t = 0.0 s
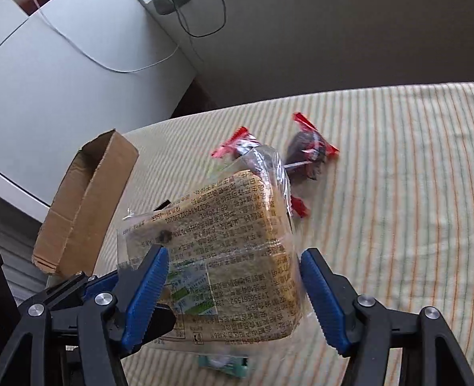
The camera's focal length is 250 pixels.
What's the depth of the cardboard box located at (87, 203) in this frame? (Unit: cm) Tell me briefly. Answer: About 30.8 cm.
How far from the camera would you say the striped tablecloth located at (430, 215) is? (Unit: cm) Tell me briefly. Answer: Roughly 14.6 cm from the viewpoint.
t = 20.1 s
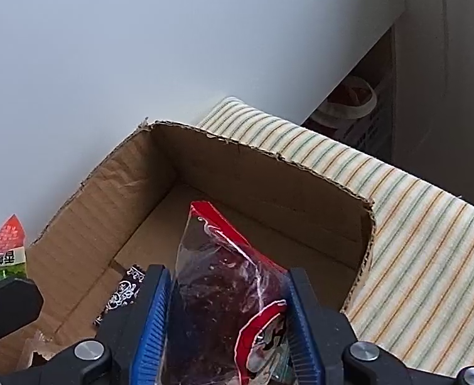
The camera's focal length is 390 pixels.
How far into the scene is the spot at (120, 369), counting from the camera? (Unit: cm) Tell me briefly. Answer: Estimated at 7.4 cm.
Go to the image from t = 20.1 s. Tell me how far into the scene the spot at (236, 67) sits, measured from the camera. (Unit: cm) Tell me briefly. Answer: Depth: 34.5 cm.
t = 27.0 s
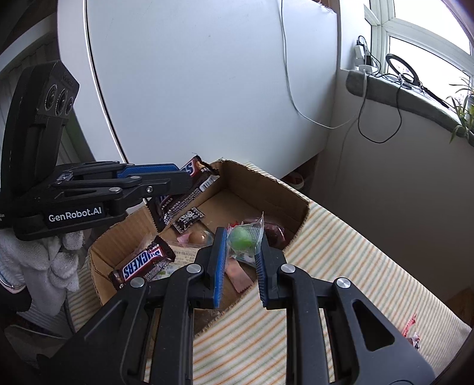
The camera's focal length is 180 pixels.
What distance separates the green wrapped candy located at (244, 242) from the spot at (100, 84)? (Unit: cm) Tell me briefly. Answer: About 24.0 cm apart.
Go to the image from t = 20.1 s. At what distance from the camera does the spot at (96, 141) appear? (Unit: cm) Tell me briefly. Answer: Looks like 27.5 cm.
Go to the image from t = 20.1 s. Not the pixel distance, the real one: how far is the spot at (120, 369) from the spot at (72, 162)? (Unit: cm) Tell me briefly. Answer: Roughly 22.6 cm.
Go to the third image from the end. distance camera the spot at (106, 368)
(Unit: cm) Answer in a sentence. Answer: The camera is 4.3 cm from the spot at (106, 368).
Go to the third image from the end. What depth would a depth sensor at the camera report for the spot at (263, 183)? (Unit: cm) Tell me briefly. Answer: 10.7 cm or so.
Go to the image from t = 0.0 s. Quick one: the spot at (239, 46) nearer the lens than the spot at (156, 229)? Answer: No.
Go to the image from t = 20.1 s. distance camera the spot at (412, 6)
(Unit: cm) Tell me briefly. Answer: 51.5 cm.
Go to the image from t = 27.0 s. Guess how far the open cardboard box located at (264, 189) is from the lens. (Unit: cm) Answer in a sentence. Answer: It's about 26.1 cm away.
